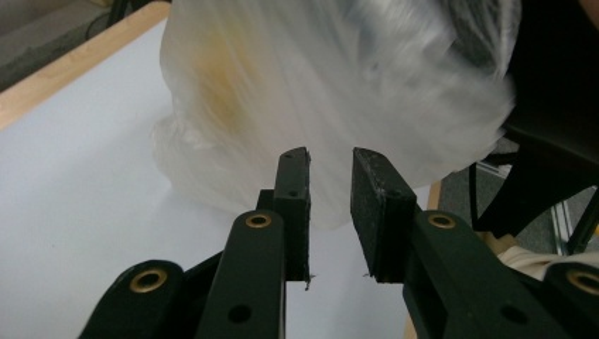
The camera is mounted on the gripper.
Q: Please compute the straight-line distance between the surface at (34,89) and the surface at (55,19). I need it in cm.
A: 151.2
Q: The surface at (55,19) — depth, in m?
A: 1.512
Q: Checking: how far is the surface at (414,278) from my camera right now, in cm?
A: 7.3
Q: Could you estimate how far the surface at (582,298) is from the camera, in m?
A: 0.053
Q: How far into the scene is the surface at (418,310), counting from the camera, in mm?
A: 69
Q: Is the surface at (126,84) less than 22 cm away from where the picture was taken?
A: no
